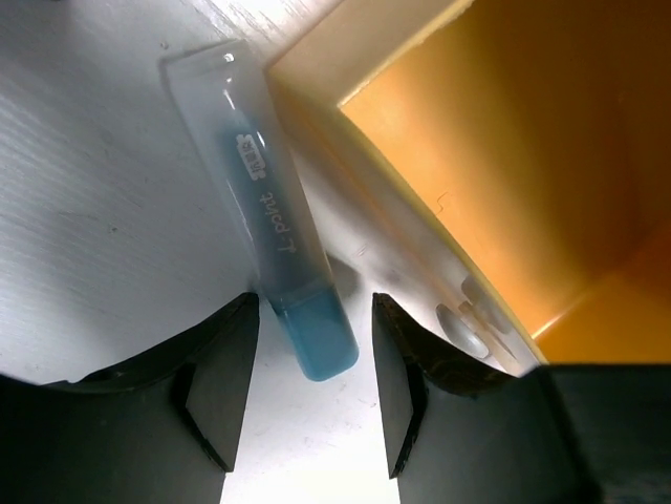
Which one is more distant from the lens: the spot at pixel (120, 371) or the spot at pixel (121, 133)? The spot at pixel (121, 133) is further.
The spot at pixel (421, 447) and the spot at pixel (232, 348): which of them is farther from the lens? The spot at pixel (232, 348) is more distant.
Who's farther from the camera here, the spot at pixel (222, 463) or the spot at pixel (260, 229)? The spot at pixel (260, 229), I'd say.
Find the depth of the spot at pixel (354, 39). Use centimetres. Depth: 7.6 cm.
